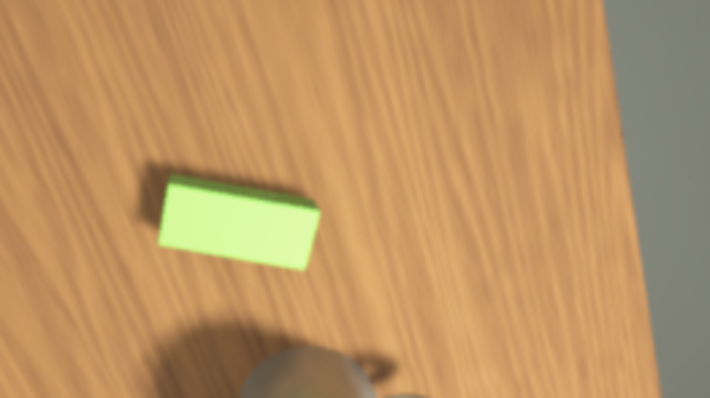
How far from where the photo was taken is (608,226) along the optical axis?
17.79 inches

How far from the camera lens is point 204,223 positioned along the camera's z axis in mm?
373

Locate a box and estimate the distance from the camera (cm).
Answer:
(237, 223), 37.7 cm

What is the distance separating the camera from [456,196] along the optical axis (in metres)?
0.427

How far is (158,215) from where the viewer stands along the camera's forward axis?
0.391m

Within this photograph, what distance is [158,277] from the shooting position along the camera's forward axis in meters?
0.402
